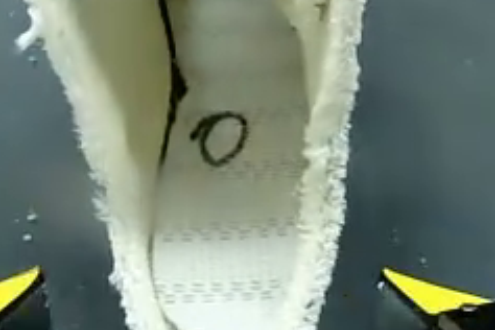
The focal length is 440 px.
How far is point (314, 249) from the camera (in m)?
0.125
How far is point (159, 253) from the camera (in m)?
0.165
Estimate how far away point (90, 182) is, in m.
0.187
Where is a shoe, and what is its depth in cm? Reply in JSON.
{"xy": [209, 88], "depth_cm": 19.3}
